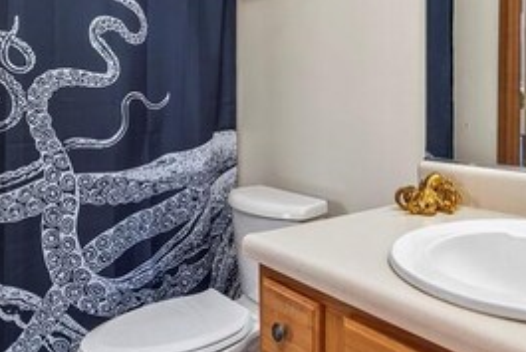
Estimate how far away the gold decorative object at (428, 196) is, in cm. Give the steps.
Edge pixels: (394, 197), (460, 191)
True size ≈ 15.1 cm
Size in pixels = √((460 − 394)² + (197 − 191)²) = 66 px
Focal length ≈ 500 px
Depth = focal length × true size ÷ size in pixels = 500 × 15.1 ÷ 66 = 114.4 cm
